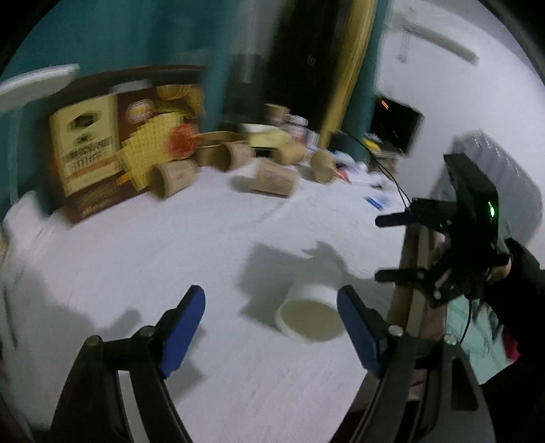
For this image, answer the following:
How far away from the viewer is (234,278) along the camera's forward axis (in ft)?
0.889

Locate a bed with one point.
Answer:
[494,340]

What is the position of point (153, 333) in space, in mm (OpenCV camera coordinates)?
(-48, 41, 68)

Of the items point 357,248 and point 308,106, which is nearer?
point 357,248

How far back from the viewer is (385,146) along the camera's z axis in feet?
4.528

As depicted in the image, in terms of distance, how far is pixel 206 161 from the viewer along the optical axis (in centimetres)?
50.6

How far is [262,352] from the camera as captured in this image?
0.201 m

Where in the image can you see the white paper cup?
(308,315)

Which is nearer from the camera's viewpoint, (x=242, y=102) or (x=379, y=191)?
(x=379, y=191)

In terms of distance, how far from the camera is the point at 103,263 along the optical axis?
23.4 cm

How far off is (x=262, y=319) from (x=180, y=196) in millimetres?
293

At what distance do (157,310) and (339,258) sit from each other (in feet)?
0.926

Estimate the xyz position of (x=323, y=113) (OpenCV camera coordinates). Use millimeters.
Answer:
(297, -670, 1016)

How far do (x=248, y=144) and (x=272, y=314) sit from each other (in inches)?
18.75

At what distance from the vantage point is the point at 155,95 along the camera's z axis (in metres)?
0.283

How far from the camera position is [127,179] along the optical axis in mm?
337

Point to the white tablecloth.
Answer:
[170, 245]

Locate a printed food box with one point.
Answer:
(88, 160)

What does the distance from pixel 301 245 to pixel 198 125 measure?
13.37 inches

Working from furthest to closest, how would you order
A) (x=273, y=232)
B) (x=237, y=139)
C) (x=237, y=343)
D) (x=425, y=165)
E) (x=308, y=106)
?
(x=425, y=165) → (x=308, y=106) → (x=237, y=139) → (x=273, y=232) → (x=237, y=343)

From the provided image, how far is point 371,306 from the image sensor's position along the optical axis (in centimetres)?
26.9
